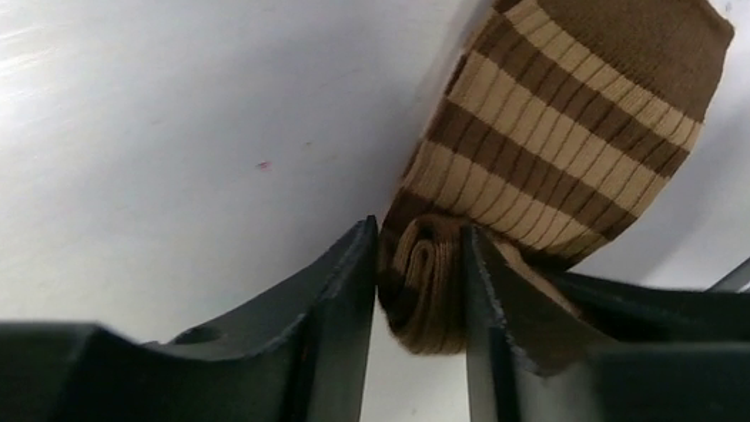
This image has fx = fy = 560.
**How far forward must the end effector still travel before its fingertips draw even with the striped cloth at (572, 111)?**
29 millimetres

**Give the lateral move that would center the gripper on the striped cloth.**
41 millimetres to the right

